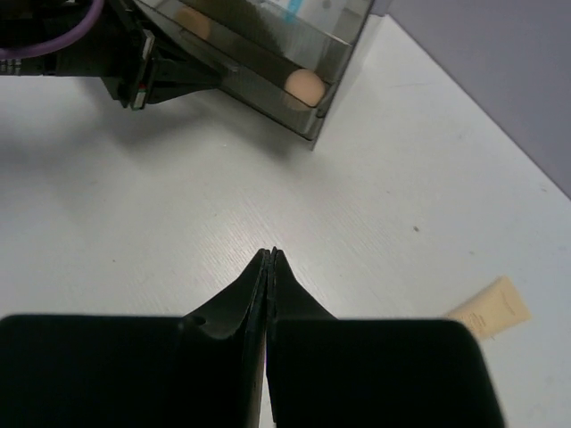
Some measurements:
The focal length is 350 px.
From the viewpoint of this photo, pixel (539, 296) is 0.414 meters away.
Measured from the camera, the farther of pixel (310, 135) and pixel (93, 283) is pixel (310, 135).
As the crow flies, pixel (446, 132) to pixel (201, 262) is 0.371 meters.
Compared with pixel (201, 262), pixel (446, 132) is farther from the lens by 0.110 meters.
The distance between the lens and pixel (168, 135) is 0.417 meters.
